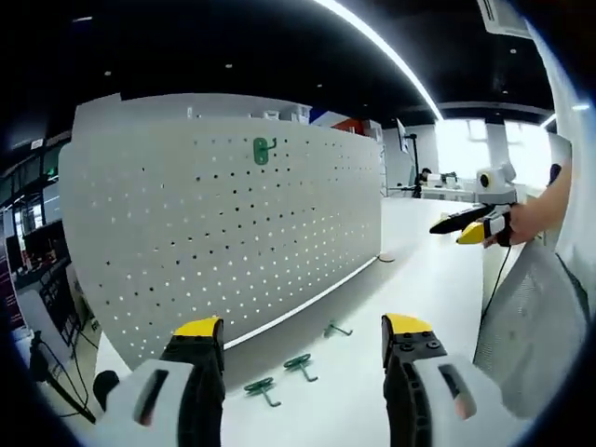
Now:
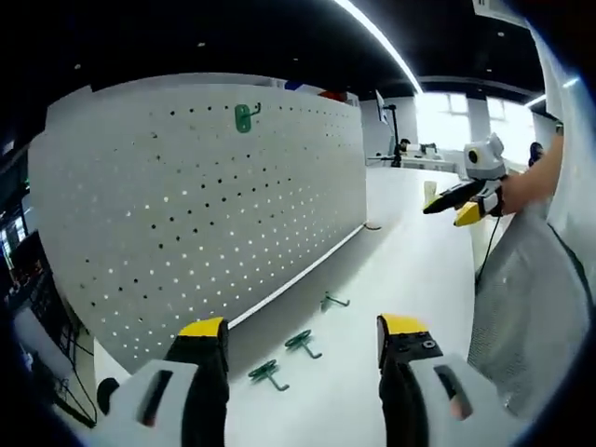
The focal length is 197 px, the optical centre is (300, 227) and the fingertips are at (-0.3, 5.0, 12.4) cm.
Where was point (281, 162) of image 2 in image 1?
[296, 194]
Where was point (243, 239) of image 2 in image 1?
[255, 264]
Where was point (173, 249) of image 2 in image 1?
[189, 266]
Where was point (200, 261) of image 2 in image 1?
[213, 280]
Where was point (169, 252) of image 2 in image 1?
[185, 269]
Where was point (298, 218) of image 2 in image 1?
[310, 248]
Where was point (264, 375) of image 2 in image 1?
[259, 391]
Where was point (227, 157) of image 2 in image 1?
[245, 188]
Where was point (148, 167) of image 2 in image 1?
[170, 190]
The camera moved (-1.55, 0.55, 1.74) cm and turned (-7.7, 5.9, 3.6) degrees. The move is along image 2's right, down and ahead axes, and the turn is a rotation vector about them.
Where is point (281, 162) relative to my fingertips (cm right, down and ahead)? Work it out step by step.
Match in image 1: (296, 194)
Lens distortion: small
Without the rotation = (296, 194) rotated by (7.7, -5.9, -3.6) degrees = (272, 167)
Parallax in x = 272 − 281 = -9 px, too small to triangulate
Depth by eye ≈ 31.6 cm
Right of the camera ≈ -3.2 cm
Down from the camera ≈ -10.8 cm
Offset = (right, down, depth) − fingertips = (-3.2, -10.8, 31.6) − (-0.3, 5.0, 12.4) = (-2.9, -15.8, 19.2) cm
Is that point where the fingertips would close? no
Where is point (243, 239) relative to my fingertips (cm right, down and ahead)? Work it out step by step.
Match in image 1: (255, 264)
Lens distortion: small
Without the rotation = (255, 264) rotated by (7.7, -5.9, -3.6) degrees = (236, 241)
Parallax in x = 236 − 243 = -7 px, too small to triangulate
Depth by eye ≈ 28.8 cm
Right of the camera ≈ -8.6 cm
Down from the camera ≈ 1.9 cm
Offset = (right, down, depth) − fingertips = (-8.6, 1.9, 28.8) − (-0.3, 5.0, 12.4) = (-8.3, -3.1, 16.4) cm
Is that point where the fingertips would close? no
